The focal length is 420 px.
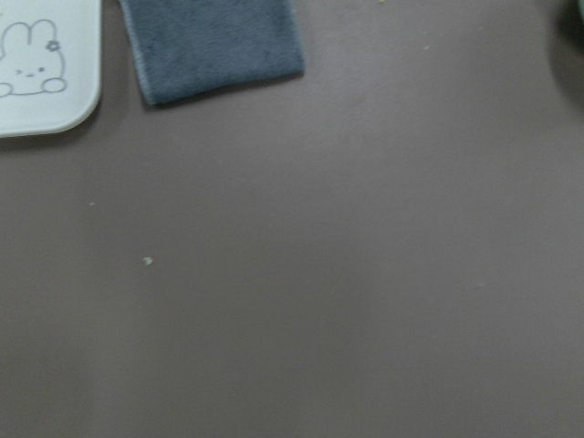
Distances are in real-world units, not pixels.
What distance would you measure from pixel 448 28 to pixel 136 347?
0.328 meters

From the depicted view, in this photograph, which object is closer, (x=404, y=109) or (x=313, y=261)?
(x=313, y=261)

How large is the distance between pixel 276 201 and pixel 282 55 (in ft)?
0.354

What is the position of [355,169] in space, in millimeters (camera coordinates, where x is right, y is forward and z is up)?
(45, 306, 35)

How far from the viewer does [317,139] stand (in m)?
0.310

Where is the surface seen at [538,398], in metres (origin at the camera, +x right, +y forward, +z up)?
(0.161, 0.276, -0.119)

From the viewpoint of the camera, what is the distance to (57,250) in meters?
0.296

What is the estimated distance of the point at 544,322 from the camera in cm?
28.5

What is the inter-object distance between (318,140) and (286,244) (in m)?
0.081

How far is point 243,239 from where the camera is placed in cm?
29.7

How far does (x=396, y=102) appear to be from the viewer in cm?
31.5

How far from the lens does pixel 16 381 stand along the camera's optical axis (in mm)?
279

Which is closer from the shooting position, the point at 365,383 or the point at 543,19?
the point at 365,383

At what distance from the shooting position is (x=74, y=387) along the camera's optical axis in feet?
0.913

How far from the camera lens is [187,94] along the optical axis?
0.310 m

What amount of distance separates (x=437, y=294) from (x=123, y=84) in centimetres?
27.5

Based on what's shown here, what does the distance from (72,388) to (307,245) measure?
0.183 metres

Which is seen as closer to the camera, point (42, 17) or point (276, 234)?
point (276, 234)

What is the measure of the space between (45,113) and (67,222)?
0.085m

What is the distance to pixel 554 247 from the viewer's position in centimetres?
29.4

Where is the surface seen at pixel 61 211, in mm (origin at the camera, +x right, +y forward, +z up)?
(-165, 301, 5)
